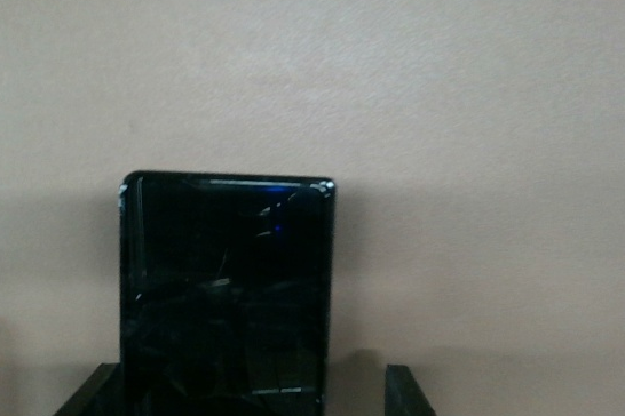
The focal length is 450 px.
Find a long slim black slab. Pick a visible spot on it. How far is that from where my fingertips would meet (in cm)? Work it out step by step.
Where the fingertips would meet: at (255, 374), depth ~ 16.4 cm
Long slim black slab: at (229, 294), depth ~ 14.4 cm
Forward = object depth - fingertip depth = 14.4 - 16.4 = -2.0 cm
Right of the fingertips ~ -0.7 cm
Down from the fingertips ~ -3.4 cm
Total distance = sqrt(forward**2 + right**2 + down**2) = sqrt((-2.0)**2 + (-0.7)**2 + (-3.4)**2) = 4.0 cm
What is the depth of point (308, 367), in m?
0.146
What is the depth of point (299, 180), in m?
0.142
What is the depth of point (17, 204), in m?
0.154
